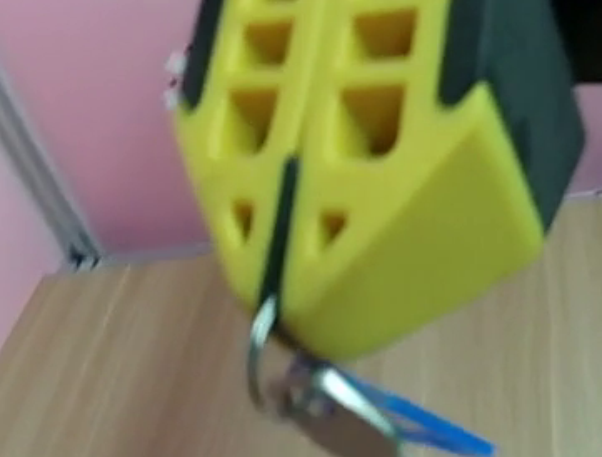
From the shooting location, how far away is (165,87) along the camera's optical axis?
742 mm

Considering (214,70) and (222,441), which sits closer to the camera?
(214,70)

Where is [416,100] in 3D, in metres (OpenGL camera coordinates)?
(0.014, 0.016, -0.085)

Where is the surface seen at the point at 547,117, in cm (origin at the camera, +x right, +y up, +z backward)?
(3.7, 1.7, -10.1)

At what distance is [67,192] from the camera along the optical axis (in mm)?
863

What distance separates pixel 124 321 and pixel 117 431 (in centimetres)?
14.8

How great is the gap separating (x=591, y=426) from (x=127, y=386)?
0.411 meters

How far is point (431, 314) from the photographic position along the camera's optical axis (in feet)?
0.322

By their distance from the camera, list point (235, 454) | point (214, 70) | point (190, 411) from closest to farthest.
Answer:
point (214, 70) → point (235, 454) → point (190, 411)

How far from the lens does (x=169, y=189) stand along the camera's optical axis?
82.6 centimetres

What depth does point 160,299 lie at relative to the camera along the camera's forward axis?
719mm

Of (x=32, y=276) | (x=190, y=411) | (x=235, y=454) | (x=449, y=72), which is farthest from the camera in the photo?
(x=32, y=276)

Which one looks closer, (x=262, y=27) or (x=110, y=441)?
(x=262, y=27)

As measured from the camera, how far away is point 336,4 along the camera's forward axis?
96mm

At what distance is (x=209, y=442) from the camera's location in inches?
21.44

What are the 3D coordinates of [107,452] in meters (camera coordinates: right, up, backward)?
(-0.171, -0.194, -0.572)

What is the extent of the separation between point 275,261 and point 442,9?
39mm

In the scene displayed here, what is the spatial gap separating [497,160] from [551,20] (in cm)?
3.4

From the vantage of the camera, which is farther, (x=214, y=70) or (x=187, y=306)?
(x=187, y=306)

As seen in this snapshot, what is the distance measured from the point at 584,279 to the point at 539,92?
0.491 meters

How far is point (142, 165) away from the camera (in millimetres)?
814

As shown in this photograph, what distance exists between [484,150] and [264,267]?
3.2 centimetres

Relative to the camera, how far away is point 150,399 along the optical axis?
606 millimetres
